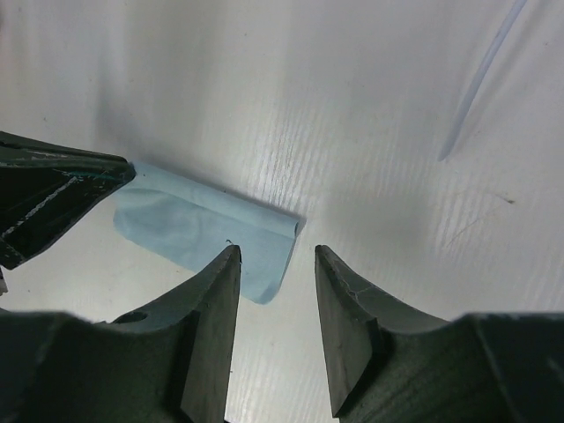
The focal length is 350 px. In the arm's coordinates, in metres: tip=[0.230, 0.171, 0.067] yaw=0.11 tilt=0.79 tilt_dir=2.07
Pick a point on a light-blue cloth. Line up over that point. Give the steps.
Light-blue cloth: pixel (185, 220)
Going straight down, the gripper lands at: (314, 224)
Error right in the image ≈ -0.092 m
Error up in the image ≈ -0.004 m
Image right, in the arm's axes = (cos(yaw), sin(yaw)) = (cos(0.11), sin(0.11)) = (0.994, 0.110)
Image up, in the arm's axes = (-sin(yaw), cos(yaw)) = (-0.110, 0.994)
Move = error right × image right + error up × image up = -0.092 × (0.994, 0.110) + (-0.004) × (-0.110, 0.994) = (-0.091, -0.014) m
Goal = tip + move = (0.230, 0.171) + (-0.091, -0.014) = (0.139, 0.157) m
Distance to move = √((-0.091)² + (-0.014)²) = 0.092 m
Lined up before the move (within 0.02 m)? 0.092 ≥ 0.02, so no
